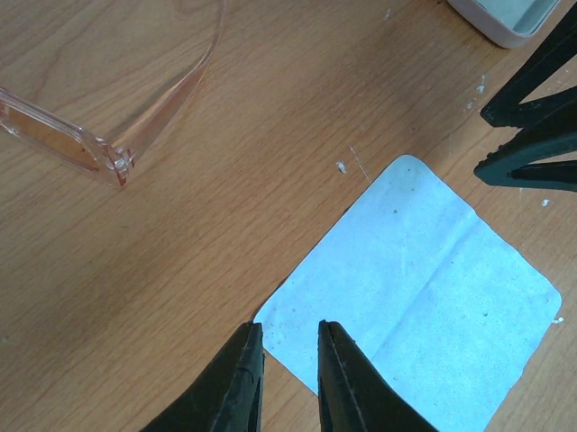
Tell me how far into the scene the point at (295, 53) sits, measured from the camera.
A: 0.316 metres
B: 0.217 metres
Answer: B
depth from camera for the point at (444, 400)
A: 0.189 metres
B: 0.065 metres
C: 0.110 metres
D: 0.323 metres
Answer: A
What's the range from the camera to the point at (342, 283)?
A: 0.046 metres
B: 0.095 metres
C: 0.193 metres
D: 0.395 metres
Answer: C
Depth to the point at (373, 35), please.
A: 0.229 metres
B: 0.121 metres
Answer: A
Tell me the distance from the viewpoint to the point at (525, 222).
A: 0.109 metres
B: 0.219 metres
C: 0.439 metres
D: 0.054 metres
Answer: B
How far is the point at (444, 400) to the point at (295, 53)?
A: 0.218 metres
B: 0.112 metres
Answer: A
